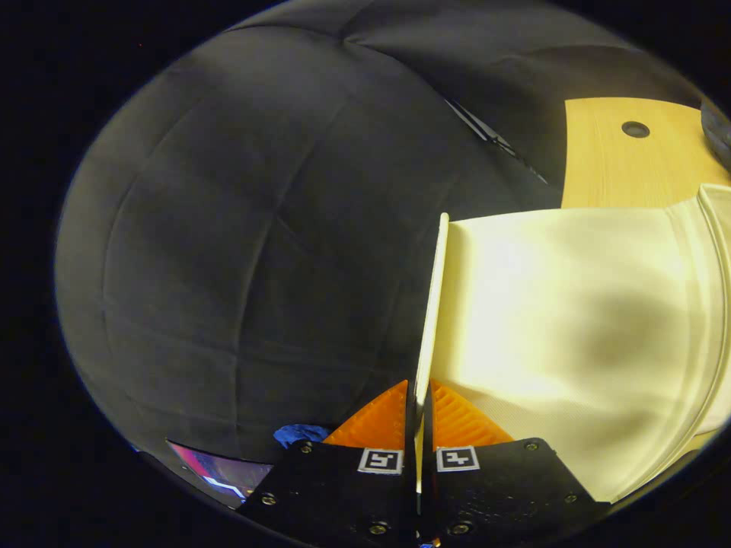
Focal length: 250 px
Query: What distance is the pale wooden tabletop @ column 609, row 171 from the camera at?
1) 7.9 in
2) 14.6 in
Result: 1
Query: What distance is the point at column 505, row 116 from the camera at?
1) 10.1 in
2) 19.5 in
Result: 2
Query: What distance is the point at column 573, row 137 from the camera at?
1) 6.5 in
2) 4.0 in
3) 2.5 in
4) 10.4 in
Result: 4
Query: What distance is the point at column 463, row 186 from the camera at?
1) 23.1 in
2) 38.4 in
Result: 1
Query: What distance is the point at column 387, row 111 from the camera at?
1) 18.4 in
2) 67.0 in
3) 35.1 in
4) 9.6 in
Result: 1
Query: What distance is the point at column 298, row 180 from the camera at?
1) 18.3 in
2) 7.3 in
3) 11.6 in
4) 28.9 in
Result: 1
